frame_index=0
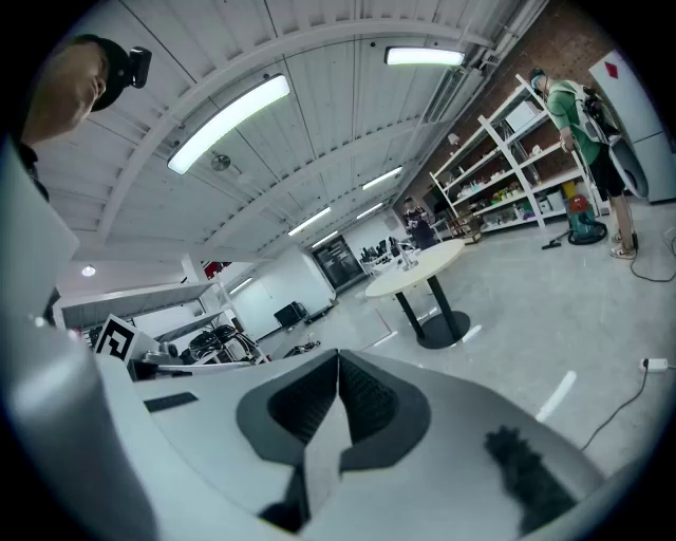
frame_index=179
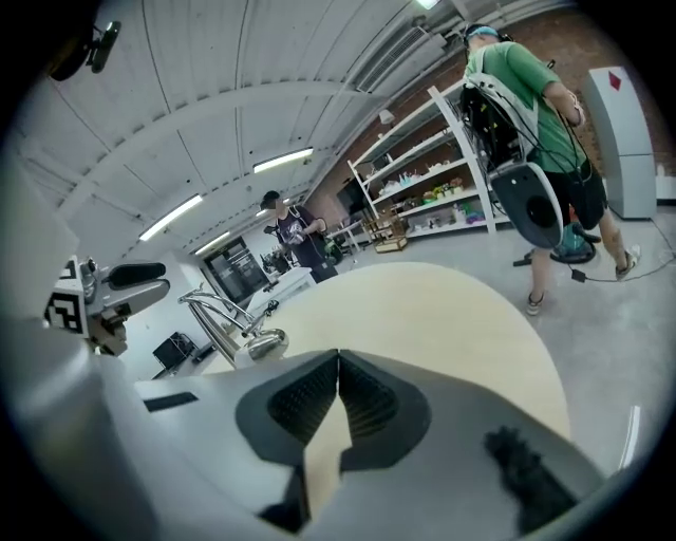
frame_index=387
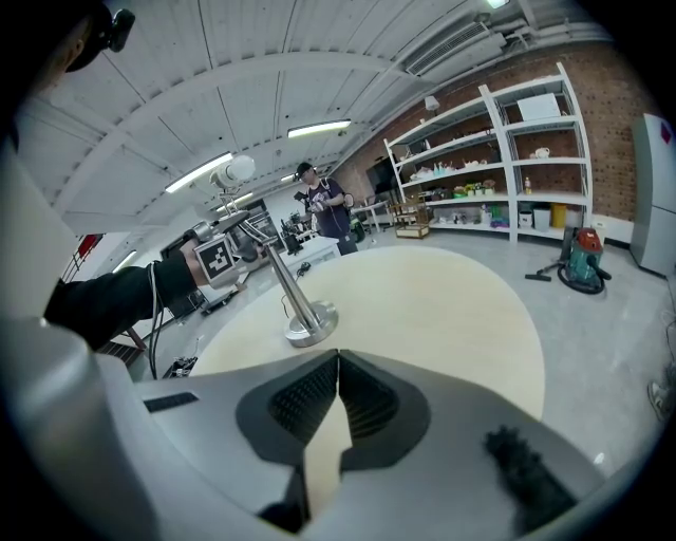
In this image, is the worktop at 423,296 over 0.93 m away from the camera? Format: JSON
{"result": false}
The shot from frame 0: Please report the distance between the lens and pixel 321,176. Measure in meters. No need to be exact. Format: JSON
{"result_m": 3.1}
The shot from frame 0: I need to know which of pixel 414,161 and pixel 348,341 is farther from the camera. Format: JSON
{"result": "pixel 414,161"}
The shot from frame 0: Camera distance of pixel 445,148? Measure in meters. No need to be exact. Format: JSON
{"result_m": 3.1}
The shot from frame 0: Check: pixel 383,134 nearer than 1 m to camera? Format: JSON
{"result": false}
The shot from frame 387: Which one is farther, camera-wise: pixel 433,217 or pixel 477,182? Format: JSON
{"result": "pixel 433,217"}
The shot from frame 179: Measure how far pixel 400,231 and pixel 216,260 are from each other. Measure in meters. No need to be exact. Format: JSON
{"result_m": 5.6}
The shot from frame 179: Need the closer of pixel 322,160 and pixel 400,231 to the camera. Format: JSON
{"result": "pixel 400,231"}
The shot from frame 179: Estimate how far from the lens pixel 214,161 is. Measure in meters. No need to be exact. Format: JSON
{"result_m": 1.9}
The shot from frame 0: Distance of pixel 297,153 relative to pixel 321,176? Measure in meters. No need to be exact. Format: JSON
{"result_m": 1.0}
